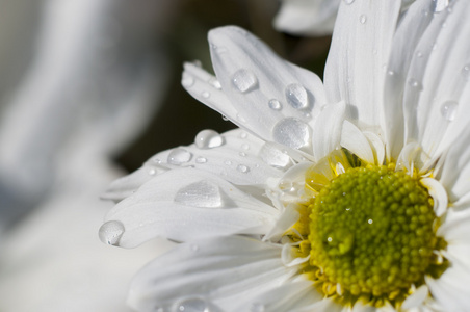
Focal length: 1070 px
Input: Find the distance between the white petal at x=211, y=160 and the camera.
Output: roughly 101 millimetres
Input: How far does the water droplet at x=200, y=195 lie from the point of view of this shot?
Output: roughly 96 millimetres
Input: The water droplet at x=200, y=195 to the white petal at x=211, y=160, how far?
Output: roughly 5 millimetres
